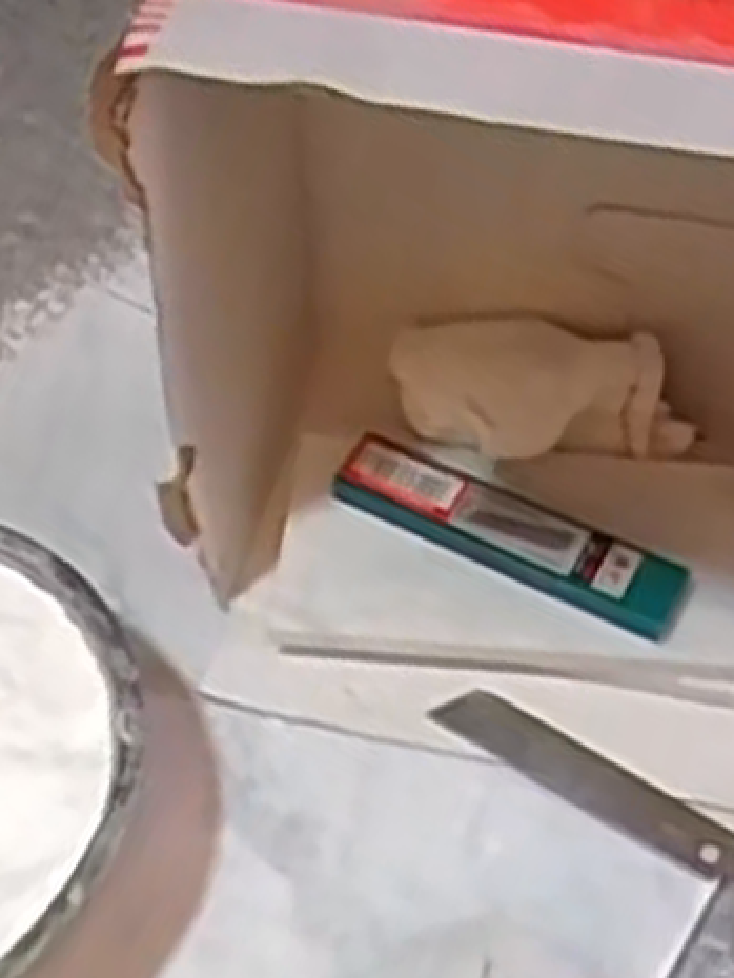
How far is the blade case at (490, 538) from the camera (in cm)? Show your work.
Opposite edges: (342, 461), (682, 608)
True size ≈ 11.6 cm
Apparent size = sqrt((682 - 342)^2 + (608 - 461)^2) = 370 px
Focal length ≈ 1670 px
Depth = focal length * true size / apparent size = 1670 * 11.6 / 370 = 52.4 cm
